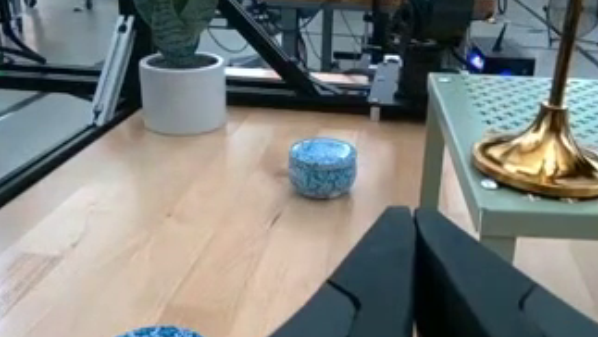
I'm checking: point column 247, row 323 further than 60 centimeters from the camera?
No.
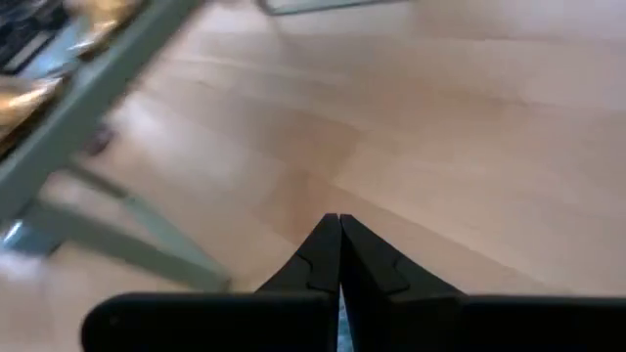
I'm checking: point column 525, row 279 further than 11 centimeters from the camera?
Yes.
